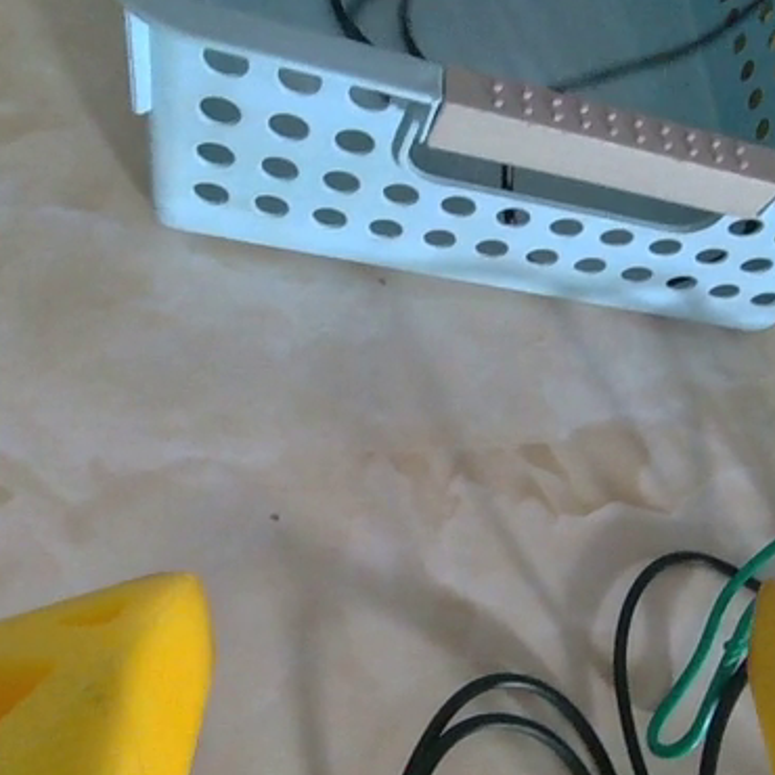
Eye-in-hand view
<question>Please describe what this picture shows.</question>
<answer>The picture shows a light blue perforated plastic basket with a beige handle on a mottled beige surface, with black and green cords at the lower right and yellow gripper fingers at the lower edges.</answer>
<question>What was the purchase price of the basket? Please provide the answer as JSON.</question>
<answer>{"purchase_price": null, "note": "The price cannot be determined from the photo."}</answer>
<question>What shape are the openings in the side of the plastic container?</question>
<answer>The openings are round to oval in appearance.</answer>
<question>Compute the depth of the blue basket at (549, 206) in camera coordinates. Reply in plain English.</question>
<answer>0.205 m or so.</answer>
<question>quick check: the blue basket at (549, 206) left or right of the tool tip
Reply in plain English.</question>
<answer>Right, that's it.</answer>
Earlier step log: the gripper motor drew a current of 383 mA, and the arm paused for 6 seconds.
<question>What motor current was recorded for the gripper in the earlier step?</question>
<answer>It was 383 mA.</answer>
